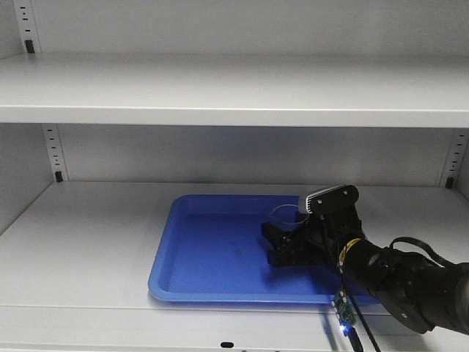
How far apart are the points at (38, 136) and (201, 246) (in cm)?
42.3
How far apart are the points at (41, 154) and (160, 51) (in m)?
0.332
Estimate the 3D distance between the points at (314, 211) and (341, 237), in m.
0.056
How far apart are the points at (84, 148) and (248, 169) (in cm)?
36.5
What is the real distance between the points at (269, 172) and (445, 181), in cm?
38.4
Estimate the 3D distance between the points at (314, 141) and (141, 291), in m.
0.464
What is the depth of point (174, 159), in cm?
80.0
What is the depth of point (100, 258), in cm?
58.6
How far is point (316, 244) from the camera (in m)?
0.483
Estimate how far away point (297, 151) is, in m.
0.785
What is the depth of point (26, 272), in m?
0.552
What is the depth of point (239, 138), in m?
0.780
